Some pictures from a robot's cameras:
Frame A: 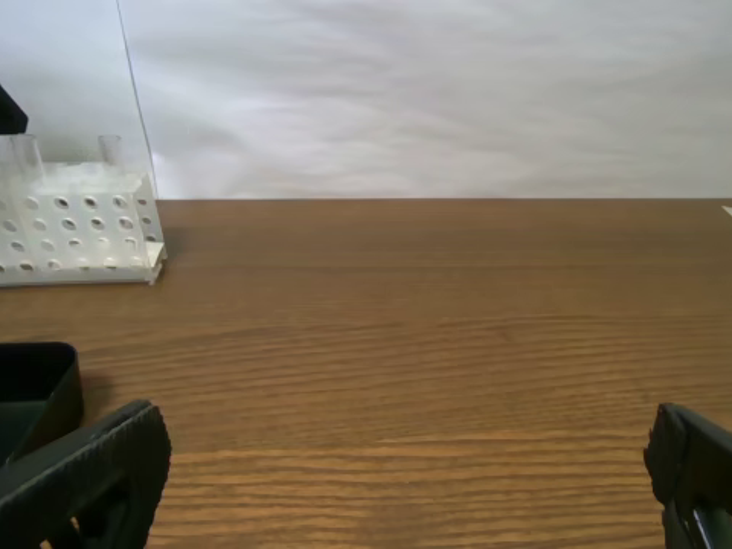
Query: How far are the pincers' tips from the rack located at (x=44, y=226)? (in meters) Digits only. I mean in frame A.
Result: 0.429
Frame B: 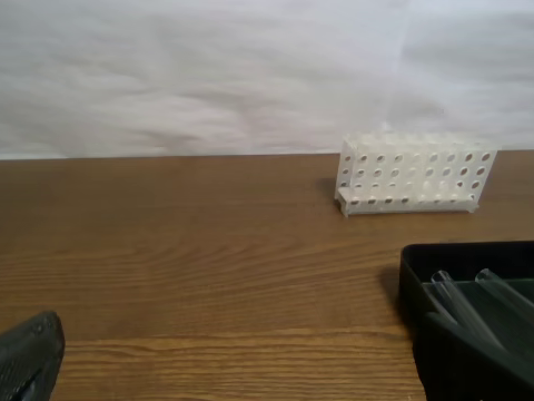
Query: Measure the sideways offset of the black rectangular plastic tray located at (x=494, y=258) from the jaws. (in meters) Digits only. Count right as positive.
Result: 0.240
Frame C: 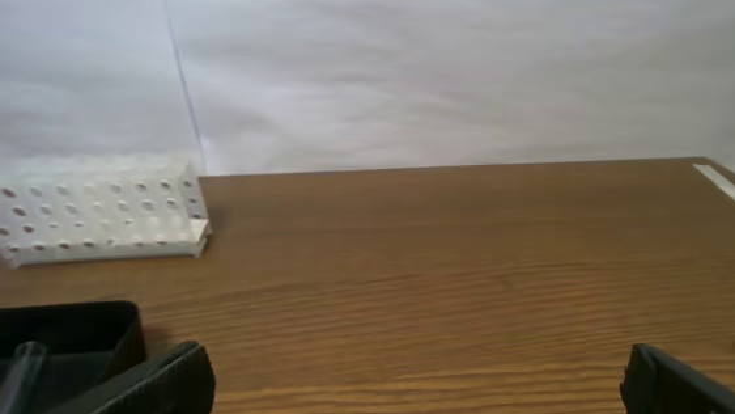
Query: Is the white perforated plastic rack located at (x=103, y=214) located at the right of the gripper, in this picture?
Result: no
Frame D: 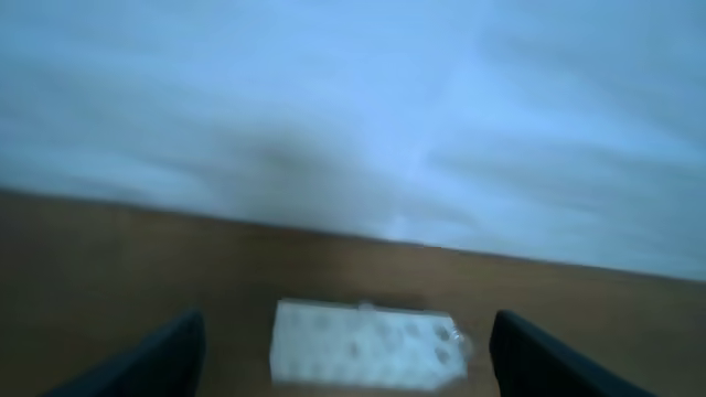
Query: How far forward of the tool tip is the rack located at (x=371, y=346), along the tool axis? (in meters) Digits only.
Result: 0.166
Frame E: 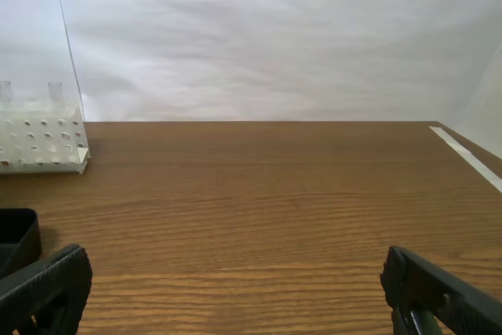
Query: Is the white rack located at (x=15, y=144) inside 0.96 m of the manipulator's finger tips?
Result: yes
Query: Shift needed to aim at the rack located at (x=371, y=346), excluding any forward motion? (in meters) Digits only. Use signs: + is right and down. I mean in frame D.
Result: 0.013, 0.197
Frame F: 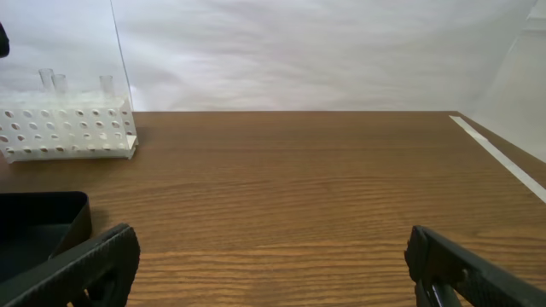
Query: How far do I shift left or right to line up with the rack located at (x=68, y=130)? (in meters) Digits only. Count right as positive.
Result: -0.303
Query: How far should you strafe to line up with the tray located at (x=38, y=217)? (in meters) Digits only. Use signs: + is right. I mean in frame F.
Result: -0.270
